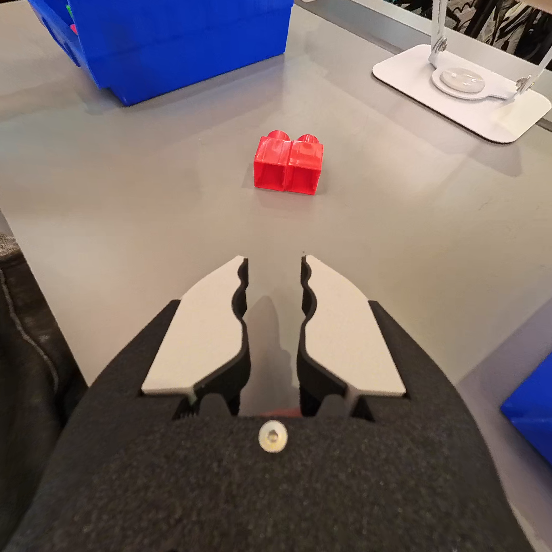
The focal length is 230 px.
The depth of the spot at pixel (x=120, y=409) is 5.7 cm.
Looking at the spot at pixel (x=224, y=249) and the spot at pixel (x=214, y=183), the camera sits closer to the spot at pixel (x=224, y=249).
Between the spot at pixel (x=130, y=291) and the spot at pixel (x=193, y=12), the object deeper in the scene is the spot at pixel (x=193, y=12).
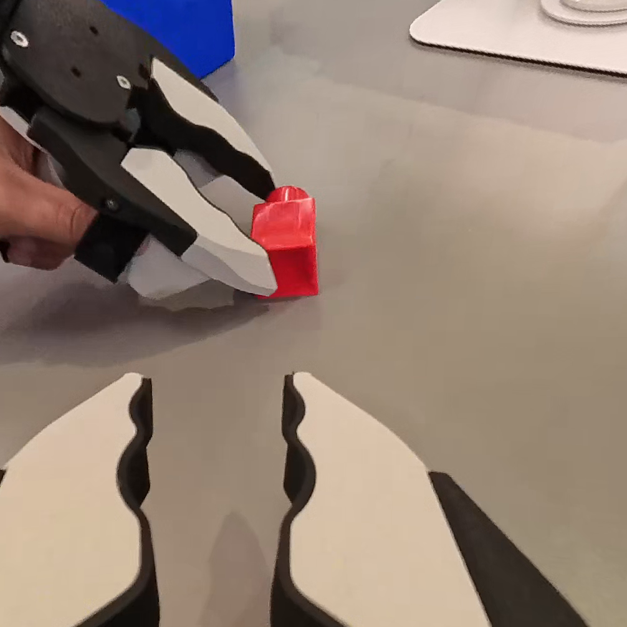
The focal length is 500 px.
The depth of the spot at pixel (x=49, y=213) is 21.0 cm.
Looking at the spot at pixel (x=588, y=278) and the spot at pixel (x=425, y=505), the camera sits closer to the spot at pixel (x=425, y=505).
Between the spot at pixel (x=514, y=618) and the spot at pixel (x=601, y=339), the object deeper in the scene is the spot at pixel (x=601, y=339).
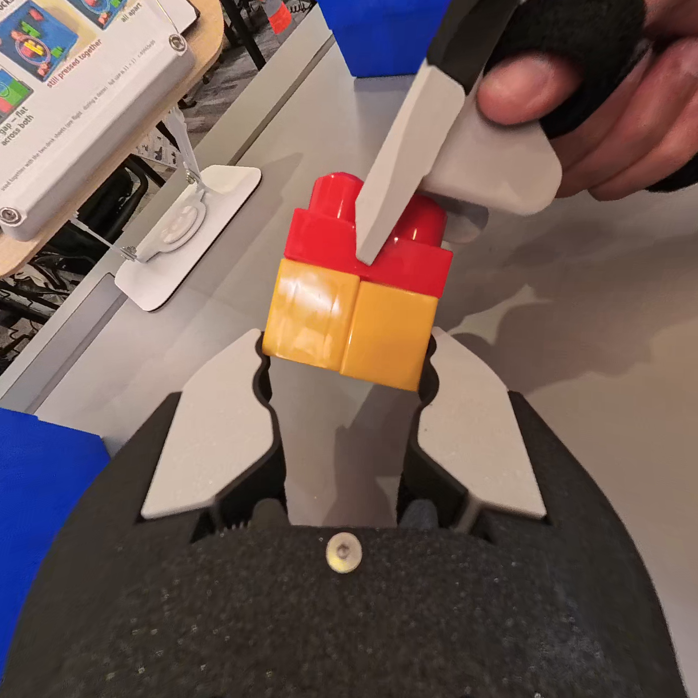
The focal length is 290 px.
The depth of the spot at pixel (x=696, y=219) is 14.9 cm.
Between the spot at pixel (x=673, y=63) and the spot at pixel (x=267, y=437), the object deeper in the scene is the spot at pixel (x=673, y=63).
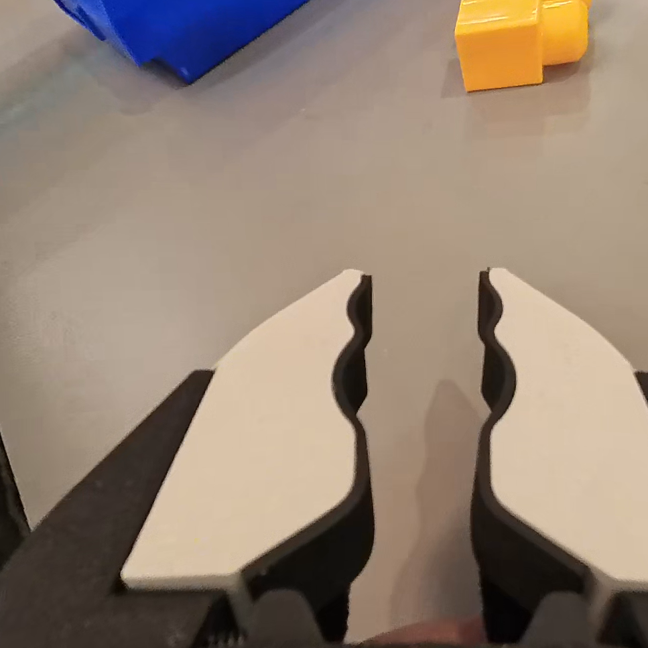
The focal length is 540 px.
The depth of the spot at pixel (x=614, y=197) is 19.5 cm.
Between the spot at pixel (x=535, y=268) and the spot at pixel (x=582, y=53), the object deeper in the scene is the spot at pixel (x=582, y=53).
